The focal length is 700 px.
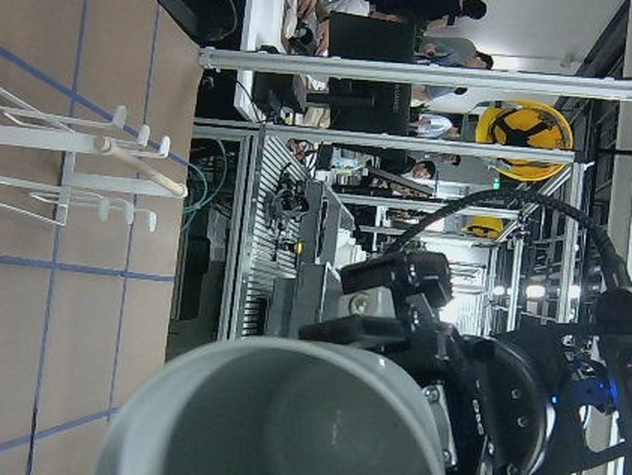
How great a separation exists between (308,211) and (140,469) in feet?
7.71

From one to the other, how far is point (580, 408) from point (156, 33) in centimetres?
113.3

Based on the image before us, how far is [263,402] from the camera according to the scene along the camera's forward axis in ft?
0.75

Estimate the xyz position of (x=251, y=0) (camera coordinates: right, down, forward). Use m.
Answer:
(-0.180, -0.667, 2.042)

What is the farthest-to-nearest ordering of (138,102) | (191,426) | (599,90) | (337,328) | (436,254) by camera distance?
(599,90), (138,102), (436,254), (337,328), (191,426)

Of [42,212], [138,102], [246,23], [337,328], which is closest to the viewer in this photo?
[337,328]

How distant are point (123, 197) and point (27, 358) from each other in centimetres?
33.7

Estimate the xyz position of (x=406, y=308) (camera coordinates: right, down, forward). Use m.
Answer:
(0.035, 0.028, 0.268)

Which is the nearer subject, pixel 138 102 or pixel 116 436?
pixel 116 436

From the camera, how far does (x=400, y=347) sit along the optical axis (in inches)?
10.00

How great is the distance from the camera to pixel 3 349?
90.5 centimetres

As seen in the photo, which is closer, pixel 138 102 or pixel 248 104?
pixel 138 102

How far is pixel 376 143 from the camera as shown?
209.1cm

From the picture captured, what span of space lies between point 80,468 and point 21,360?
27.6cm

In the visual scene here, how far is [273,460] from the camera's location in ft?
0.76

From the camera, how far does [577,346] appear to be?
1.032 feet

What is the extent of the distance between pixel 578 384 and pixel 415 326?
0.10 meters

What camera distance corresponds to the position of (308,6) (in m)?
2.69

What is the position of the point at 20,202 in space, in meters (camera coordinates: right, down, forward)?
(-0.371, -0.043, 0.913)

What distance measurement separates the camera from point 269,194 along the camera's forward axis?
7.338 ft

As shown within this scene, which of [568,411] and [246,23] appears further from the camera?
[246,23]

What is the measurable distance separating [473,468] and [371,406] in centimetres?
5.6

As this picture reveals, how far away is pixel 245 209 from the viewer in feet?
6.81
